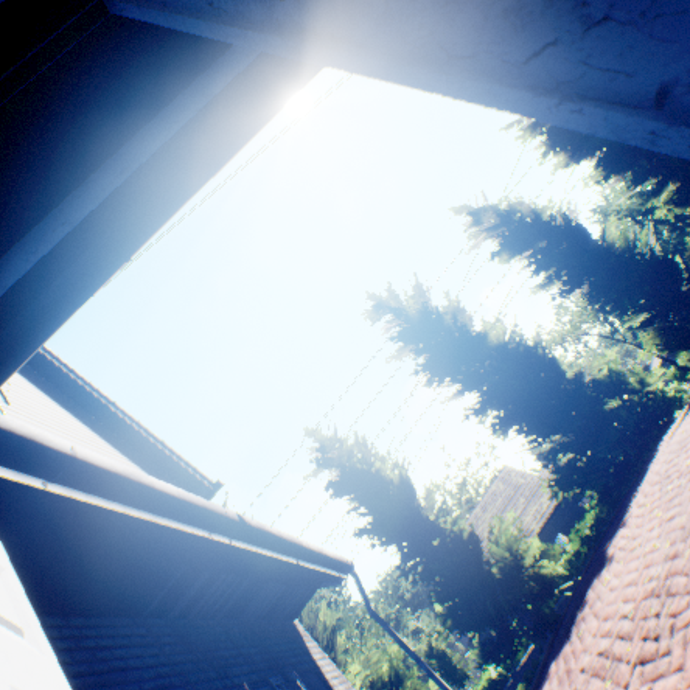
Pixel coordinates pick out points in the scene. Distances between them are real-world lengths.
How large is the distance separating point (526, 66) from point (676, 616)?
177 inches

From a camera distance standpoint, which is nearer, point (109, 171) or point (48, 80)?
point (48, 80)

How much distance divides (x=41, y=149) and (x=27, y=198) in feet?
0.86

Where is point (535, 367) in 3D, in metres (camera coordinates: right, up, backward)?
(6.27, -0.65, -17.44)

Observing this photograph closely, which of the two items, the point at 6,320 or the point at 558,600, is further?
the point at 558,600

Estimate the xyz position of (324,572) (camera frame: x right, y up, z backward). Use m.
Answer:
(-0.40, -3.73, -8.65)

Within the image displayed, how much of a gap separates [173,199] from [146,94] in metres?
0.59

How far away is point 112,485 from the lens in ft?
11.9

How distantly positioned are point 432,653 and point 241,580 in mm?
58115

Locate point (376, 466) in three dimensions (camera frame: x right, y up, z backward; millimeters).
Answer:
(920, -3820, -16542)

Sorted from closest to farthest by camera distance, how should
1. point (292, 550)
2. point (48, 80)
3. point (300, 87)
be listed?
1. point (48, 80)
2. point (300, 87)
3. point (292, 550)

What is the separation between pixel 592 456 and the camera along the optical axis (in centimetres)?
1636

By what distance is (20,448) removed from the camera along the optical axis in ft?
9.35

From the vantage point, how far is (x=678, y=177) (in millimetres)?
18851

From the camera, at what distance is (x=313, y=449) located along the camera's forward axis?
18.0 m

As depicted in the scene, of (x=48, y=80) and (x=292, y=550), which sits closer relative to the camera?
(x=48, y=80)

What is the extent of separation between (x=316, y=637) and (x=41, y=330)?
50.3 ft

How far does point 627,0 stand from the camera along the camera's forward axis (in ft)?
1.56

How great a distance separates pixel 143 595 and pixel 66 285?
13.1ft

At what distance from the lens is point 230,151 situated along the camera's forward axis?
2.88 metres

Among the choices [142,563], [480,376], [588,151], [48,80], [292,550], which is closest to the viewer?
[48,80]

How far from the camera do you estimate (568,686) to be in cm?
568

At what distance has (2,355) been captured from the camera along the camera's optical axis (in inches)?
97.0
